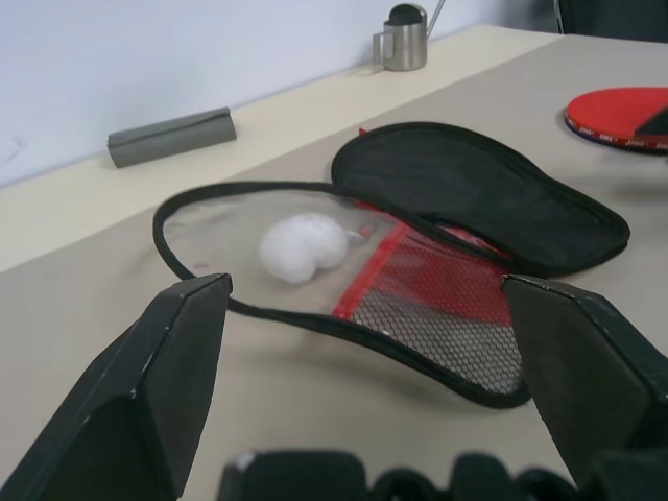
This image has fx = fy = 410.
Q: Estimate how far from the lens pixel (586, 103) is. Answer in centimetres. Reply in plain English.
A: From the viewpoint of this photo, pixel (586, 103) is 50 cm away.
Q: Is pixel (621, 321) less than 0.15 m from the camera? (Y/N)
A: Y
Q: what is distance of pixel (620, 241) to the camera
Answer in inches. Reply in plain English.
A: In camera coordinates, pixel (620, 241) has a depth of 12 in.
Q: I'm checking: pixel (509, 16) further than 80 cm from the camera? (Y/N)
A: Y
